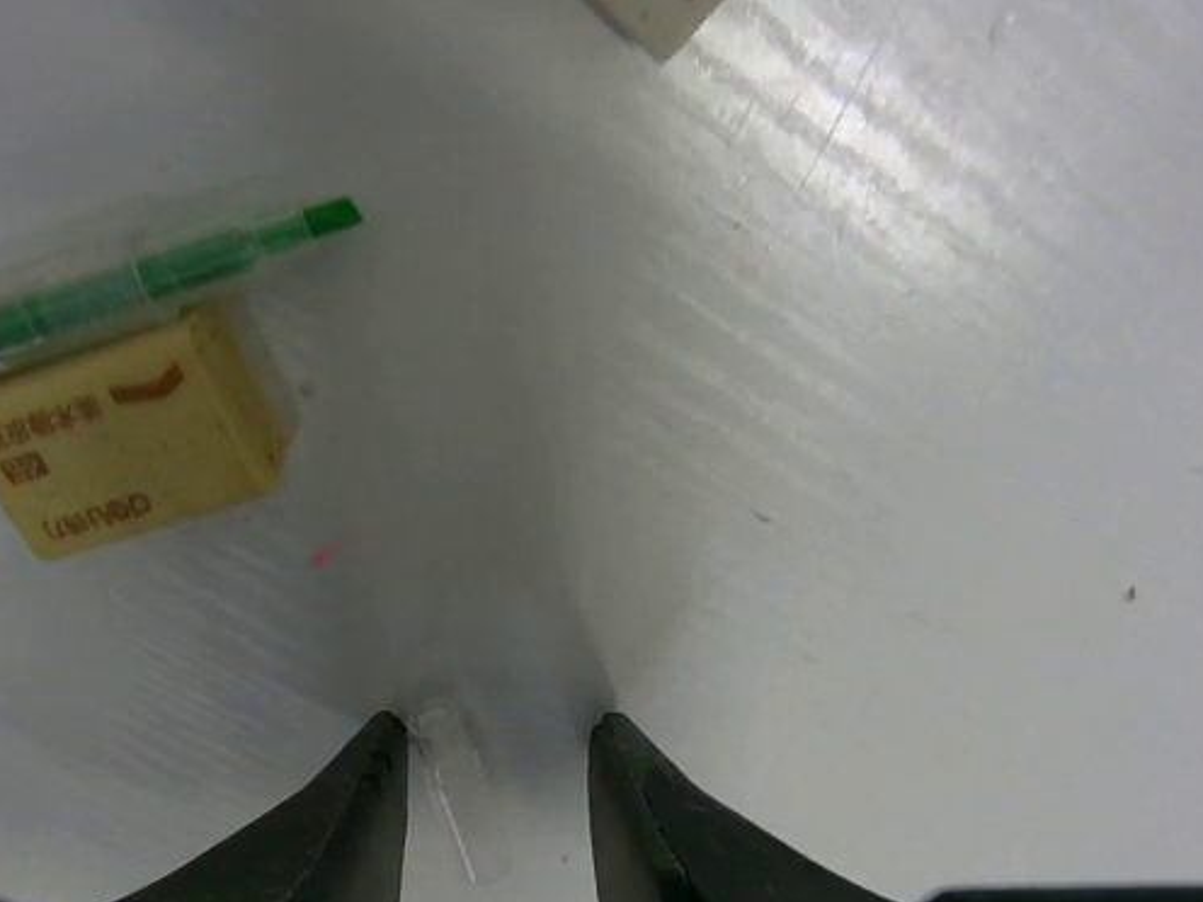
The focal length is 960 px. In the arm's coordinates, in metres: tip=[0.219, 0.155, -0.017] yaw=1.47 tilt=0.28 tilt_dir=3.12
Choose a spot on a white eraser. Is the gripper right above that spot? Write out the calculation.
White eraser: pixel (673, 32)
Spot straight below the gripper: (496, 735)
Error right in the picture ≈ 0.018 m
Error up in the picture ≈ 0.095 m
Picture right, in the arm's axes = (cos(yaw), sin(yaw)) = (cos(1.47), sin(1.47)) = (0.101, 0.995)
Picture up, in the arm's axes = (-sin(yaw), cos(yaw)) = (-0.995, 0.101)
Move = error right * picture right + error up * picture up = 0.018 * (0.101, 0.995) + 0.095 * (-0.995, 0.101) = (-0.093, 0.028) m
Target = tip + move = (0.219, 0.155) + (-0.093, 0.028) = (0.126, 0.183) m
Length of the move = sqrt((-0.093)^2 + 0.028^2) = 0.097 m
Lined up (within 0.02 m)? 0.097 >= 0.02, so no
